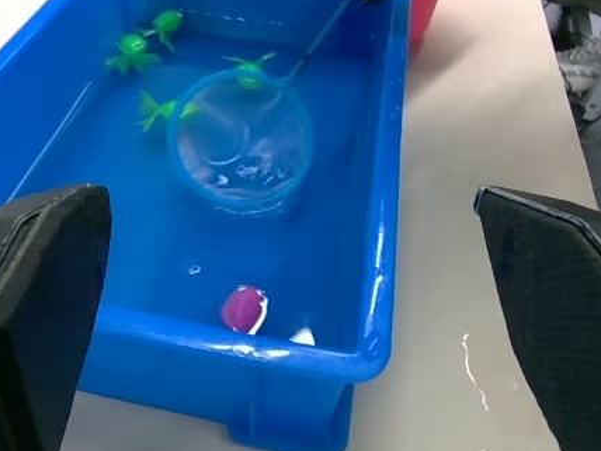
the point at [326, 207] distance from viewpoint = 10.4 inches
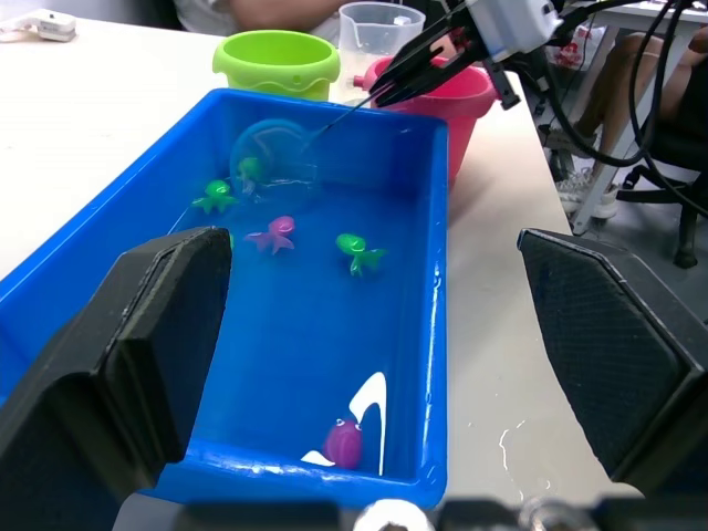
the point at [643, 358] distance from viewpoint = 2.4 inches
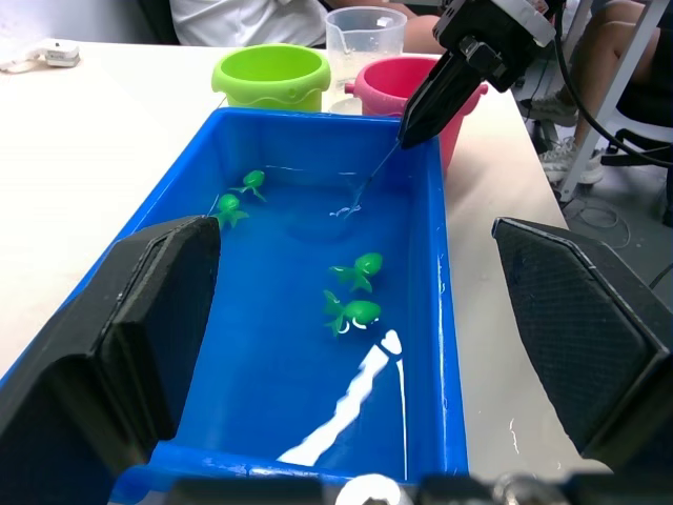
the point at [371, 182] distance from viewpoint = 13.6 inches
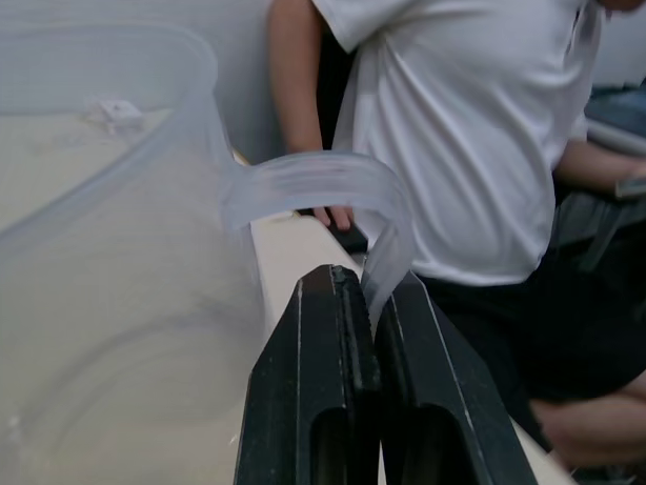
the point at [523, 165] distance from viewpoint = 24.7 inches
